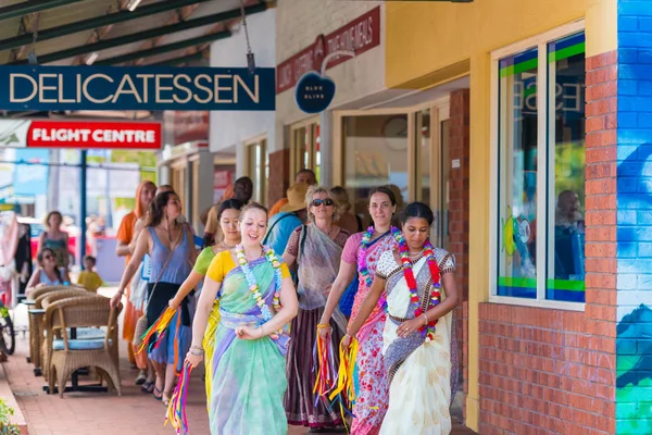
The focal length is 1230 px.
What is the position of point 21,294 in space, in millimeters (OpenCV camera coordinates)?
(-4118, 1035, 16609)

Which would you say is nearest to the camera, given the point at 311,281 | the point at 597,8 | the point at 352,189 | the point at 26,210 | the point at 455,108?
the point at 597,8

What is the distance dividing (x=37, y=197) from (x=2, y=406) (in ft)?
142

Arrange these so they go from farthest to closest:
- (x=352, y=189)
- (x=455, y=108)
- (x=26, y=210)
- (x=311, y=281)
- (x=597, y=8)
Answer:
(x=26, y=210) > (x=352, y=189) > (x=455, y=108) > (x=311, y=281) > (x=597, y=8)

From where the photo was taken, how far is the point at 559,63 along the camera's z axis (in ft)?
25.8

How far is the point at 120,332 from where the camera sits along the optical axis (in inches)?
744

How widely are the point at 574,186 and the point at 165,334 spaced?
4484 millimetres

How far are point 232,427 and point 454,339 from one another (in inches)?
57.0

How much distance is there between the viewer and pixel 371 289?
7.45 meters

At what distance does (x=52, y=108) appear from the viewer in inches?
490

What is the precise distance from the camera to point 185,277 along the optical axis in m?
10.6

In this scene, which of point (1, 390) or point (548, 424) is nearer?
point (548, 424)

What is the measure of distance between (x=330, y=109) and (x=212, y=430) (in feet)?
21.7

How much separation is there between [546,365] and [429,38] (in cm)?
322

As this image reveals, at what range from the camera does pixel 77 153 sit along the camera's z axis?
58.2 metres

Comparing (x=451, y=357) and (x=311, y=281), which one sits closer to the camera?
(x=451, y=357)

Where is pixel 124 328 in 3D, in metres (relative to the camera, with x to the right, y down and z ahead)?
(-2.15, 1.19, 13.11)

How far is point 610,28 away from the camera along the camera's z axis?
6879mm

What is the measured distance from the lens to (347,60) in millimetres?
12242

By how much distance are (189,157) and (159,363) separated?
41.4 feet

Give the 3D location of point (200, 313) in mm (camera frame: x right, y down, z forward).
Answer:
(-701, 537, 6867)

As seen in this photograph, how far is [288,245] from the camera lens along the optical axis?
29.4 feet

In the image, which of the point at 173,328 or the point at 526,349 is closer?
the point at 526,349
